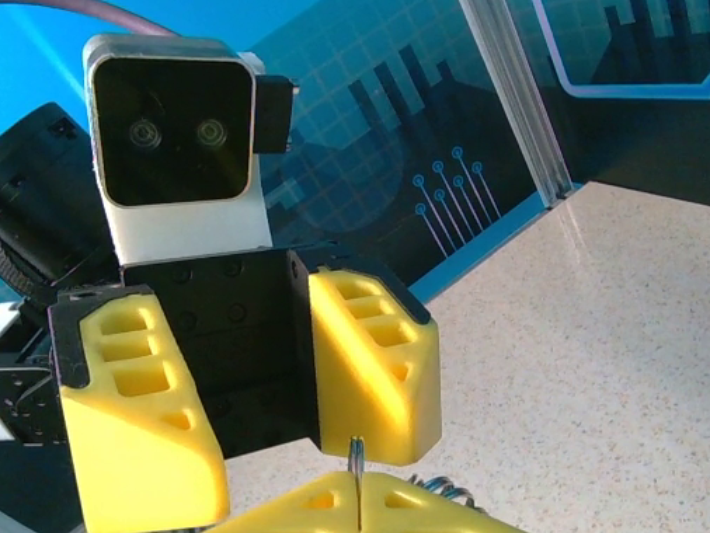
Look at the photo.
Depth estimate for the point at [56, 124], please. [cm] 22.0 centimetres.
How far do you reckon the point at [265, 237] is from the point at [52, 160] in cm? 9.7 centimetres.
i need the depth for the point at [23, 77]
[cm] 61.8 centimetres.
Length of the straight line joining the point at [439, 474] and the point at [23, 77] in cm? 62.5 centimetres.
is the point at [439, 474] more distant from the lens than the point at [52, 160]
Return a boolean. True
Say the depth of the point at [265, 237]. [cm] 18.6 centimetres.
